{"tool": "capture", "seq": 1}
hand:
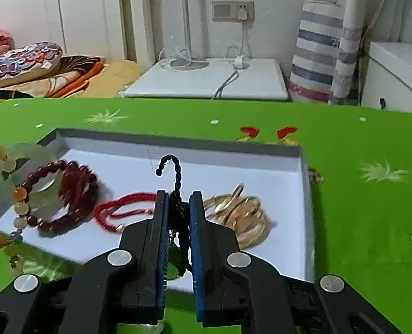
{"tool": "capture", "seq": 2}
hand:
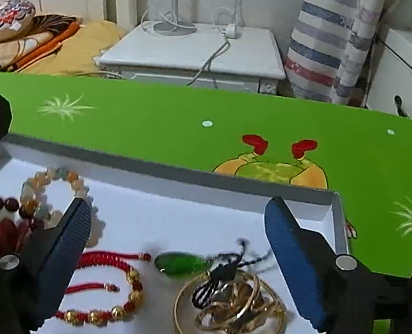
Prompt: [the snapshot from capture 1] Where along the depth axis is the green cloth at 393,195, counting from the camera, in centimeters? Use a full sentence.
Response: Relative to the camera, the green cloth at 393,195 sits at a depth of 26.0 cm.

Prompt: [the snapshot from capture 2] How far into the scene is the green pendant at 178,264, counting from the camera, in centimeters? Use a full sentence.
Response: The green pendant at 178,264 lies at roughly 17.3 cm from the camera.

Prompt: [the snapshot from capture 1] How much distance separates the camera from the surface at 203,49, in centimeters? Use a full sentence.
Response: The distance between the lens and the surface at 203,49 is 120.0 cm.

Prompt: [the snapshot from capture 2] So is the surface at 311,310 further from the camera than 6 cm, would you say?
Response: yes

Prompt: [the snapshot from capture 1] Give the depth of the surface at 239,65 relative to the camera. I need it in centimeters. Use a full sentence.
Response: Along the camera's viewing axis, the surface at 239,65 is 105.8 cm out.

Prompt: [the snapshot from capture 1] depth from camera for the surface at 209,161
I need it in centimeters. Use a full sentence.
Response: The distance from the camera to the surface at 209,161 is 31.3 cm.

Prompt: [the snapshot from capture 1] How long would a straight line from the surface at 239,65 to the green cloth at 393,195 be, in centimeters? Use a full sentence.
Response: Between the surface at 239,65 and the green cloth at 393,195, the distance is 89.7 cm.

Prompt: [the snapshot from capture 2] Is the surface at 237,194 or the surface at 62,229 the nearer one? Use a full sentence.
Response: Between the surface at 237,194 and the surface at 62,229, the one that comes first in depth is the surface at 62,229.

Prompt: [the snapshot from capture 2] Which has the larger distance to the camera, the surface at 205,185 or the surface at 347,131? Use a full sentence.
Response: Given the surface at 205,185 and the surface at 347,131, the farther one from the lens is the surface at 347,131.

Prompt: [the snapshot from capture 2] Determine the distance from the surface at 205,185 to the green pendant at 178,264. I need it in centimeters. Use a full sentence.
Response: Taking depth into account, the surface at 205,185 and the green pendant at 178,264 are 6.0 cm apart.

